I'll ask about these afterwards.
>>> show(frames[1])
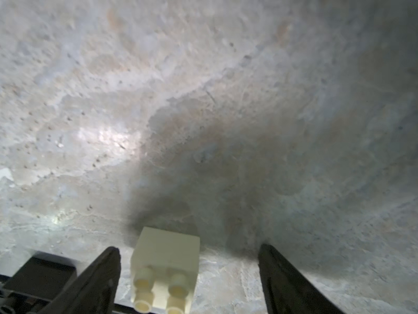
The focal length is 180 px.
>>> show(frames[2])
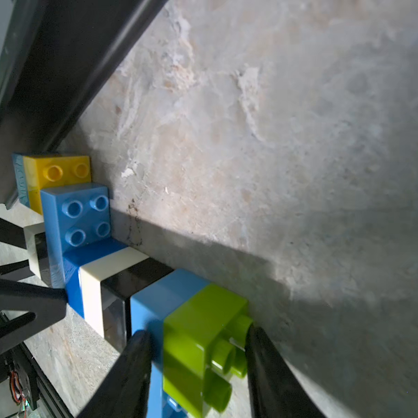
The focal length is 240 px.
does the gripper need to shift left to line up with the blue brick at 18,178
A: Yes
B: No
A
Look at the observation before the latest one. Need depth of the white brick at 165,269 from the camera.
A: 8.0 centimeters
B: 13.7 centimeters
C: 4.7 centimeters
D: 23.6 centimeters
A
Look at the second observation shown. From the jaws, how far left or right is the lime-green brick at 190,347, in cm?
Left by 0.2 centimeters
